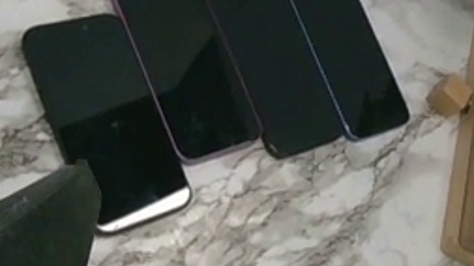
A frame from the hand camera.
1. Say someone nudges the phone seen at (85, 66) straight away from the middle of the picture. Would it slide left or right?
left
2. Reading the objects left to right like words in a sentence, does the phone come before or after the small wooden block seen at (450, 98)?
before
